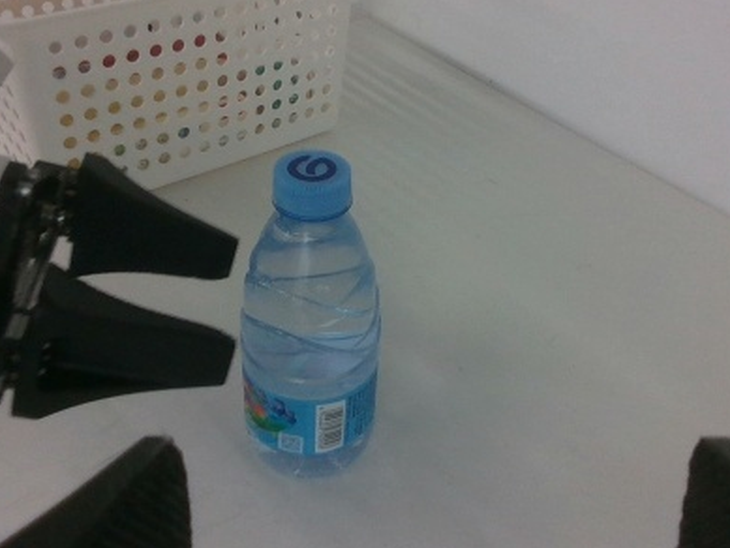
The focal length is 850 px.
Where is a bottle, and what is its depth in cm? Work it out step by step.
Location: (312, 321)
Edge pixels: (241, 312), (380, 312)
Apparent size = 380 - 241 = 139 px
Actual size ≈ 6.0 cm
Depth = focal length · actual size / apparent size = 850 · 6.0 / 139 = 36.7 cm
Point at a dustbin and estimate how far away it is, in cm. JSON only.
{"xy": [152, 42], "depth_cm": 52.3}
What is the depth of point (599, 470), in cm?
43.9
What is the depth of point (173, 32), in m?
0.529
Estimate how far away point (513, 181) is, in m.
0.644
